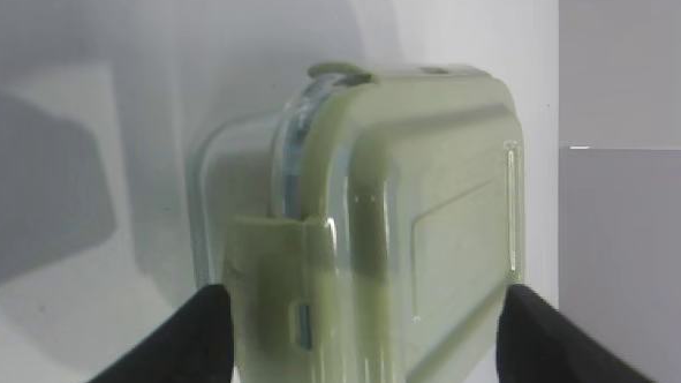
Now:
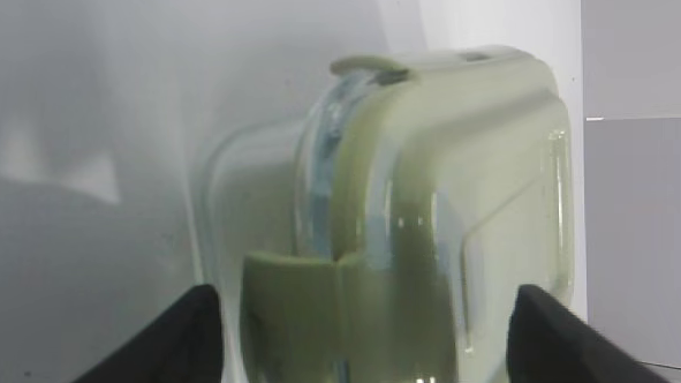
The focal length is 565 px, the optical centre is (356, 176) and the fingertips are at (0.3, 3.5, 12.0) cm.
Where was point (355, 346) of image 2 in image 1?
[313, 290]
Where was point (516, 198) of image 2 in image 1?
[467, 193]
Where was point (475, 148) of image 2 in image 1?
[426, 145]
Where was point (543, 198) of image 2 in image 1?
[495, 199]
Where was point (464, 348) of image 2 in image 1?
[411, 315]
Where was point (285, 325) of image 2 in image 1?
[258, 274]
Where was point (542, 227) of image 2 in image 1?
[493, 225]
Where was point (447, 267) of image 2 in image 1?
[395, 239]
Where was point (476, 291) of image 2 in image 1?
[423, 265]
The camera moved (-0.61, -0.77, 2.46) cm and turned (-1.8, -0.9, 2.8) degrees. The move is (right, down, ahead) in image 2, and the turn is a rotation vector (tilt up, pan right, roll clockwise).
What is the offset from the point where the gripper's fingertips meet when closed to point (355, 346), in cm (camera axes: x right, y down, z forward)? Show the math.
In image 1: (313, 290)
Lens distortion: small
Without the rotation = (313, 290) rotated by (1.8, 0.9, -2.8) degrees = (327, 273)
Disparity in y = 273 - 346 = -73 px
Pixels from centre = 273 - 176 = 97 px
Depth = (focal length × move down - pixels from centre × move ahead) / disparity = (565 × (-0.77) - 97 × 2.46) / (-73) = (-435.05 - 238.62) / (-73) = -673.67 / (-73) = 9.2 cm
Right of the camera = (x - centre x) × depth / focal length = (355 - 356) × 9.2 / 565 = 0.0 cm
Down from the camera = (y - centre y) × depth / focal length = (346 - 176) × 9.2 / 565 = 2.8 cm
Offset = (right, down, depth) - fingertips = (0.0, 2.8, 9.2) - (0.3, 3.5, 12.0) = (-0.3, -0.7, -2.8) cm
Would closing now pinch that exact spot? maybe
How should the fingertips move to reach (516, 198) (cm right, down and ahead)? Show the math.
In image 1: (467, 193)
Lens distortion: small
Without the rotation = (467, 193) rotated by (1.8, 0.9, -2.8) degrees = (476, 170)
Disparity in x = 476 - 516 = -40 px
Pixels from centre = 476 - 356 = 120 px
Depth = (focal length × move right - pixels from centre × move ahead) / disparity = (565 × (-0.61) - 120 × 2.46) / (-40) = (-344.65 - 295.2) / (-40) = -639.85 / (-40) = 16.0 cm
Right of the camera = (x - centre x) × depth / focal length = (516 - 356) × 16.0 / 565 = 4.5 cm
Down from the camera = (y - centre y) × depth / focal length = (198 - 176) × 16.0 / 565 = 0.6 cm
Offset = (right, down, depth) - fingertips = (4.5, 0.6, 16.0) - (0.3, 3.5, 12.0) = (4.2, -2.9, 4.0) cm
Would closing now pinch that exact spot? no
